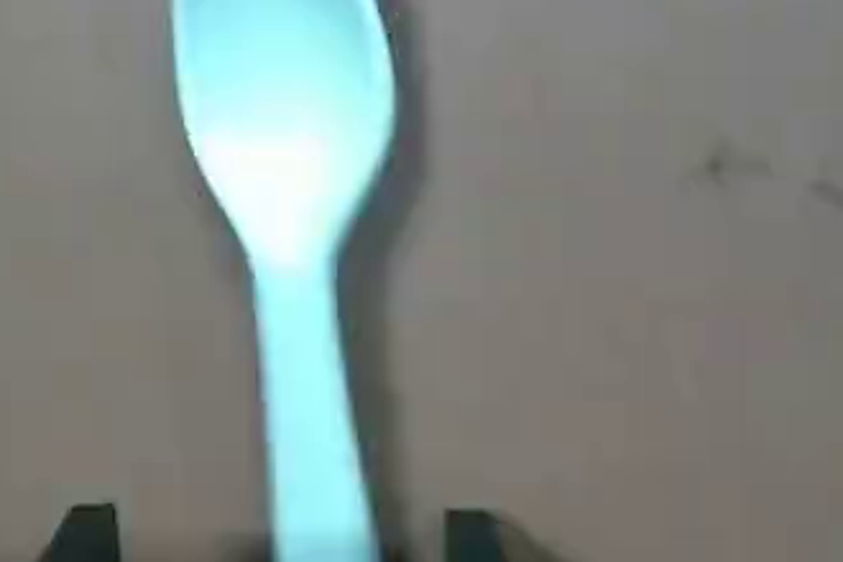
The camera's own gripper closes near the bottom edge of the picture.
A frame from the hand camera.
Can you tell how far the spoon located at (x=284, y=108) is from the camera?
5.5 inches.
